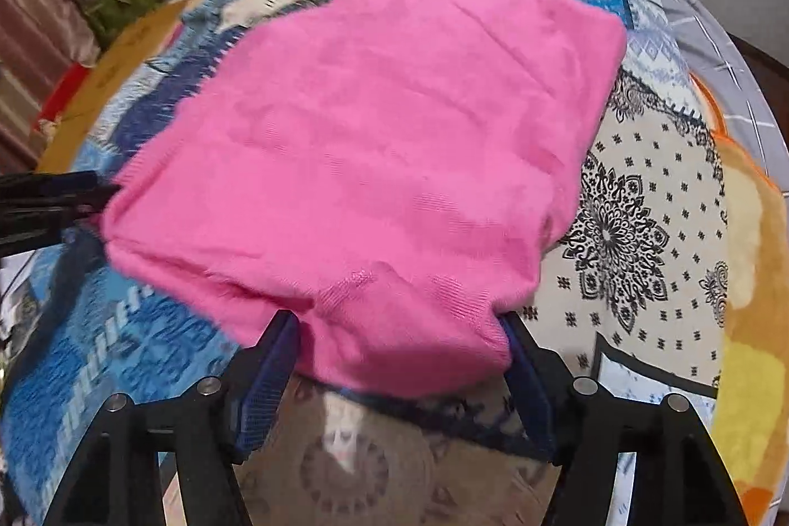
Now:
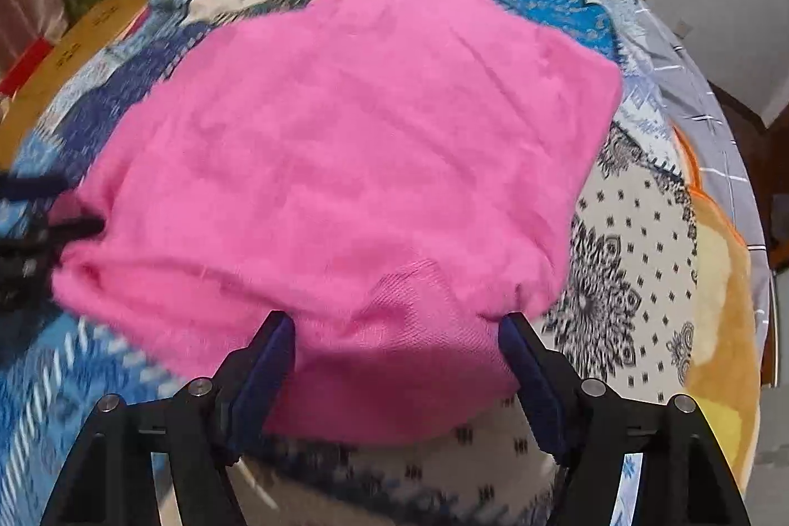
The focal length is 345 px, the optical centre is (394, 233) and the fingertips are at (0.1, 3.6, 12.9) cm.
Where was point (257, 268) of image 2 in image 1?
[295, 220]
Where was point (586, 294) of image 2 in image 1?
[610, 229]
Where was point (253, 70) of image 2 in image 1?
[288, 61]
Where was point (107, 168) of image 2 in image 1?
[160, 156]
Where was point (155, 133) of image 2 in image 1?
[205, 122]
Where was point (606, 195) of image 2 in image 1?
[622, 138]
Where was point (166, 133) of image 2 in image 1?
[216, 121]
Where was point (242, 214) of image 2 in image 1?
[283, 175]
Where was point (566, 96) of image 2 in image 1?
[570, 49]
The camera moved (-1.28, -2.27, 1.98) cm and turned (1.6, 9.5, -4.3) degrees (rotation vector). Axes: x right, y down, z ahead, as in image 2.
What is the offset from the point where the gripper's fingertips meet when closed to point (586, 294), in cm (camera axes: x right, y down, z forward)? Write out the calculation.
In image 1: (610, 229)
Lens distortion: too large to triangulate
Depth ≈ 16.7 cm
Right of the camera ≈ 10.6 cm
Down from the camera ≈ 3.4 cm
From the fingertips = (right, down, depth) − fingertips = (10.6, 3.4, 16.7) − (0.1, 3.6, 12.9) = (10.5, -0.2, 3.8) cm
Would the fingertips close on that exact spot? no
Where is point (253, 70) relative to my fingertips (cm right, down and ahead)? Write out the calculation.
In image 1: (288, 61)
Lens distortion: too large to triangulate
Depth ≈ 16.5 cm
Right of the camera ≈ -7.8 cm
Down from the camera ≈ -9.1 cm
From the fingertips = (right, down, depth) − fingertips = (-7.8, -9.1, 16.5) − (0.1, 3.6, 12.9) = (-7.9, -12.7, 3.6) cm
Would the fingertips close on that exact spot? no
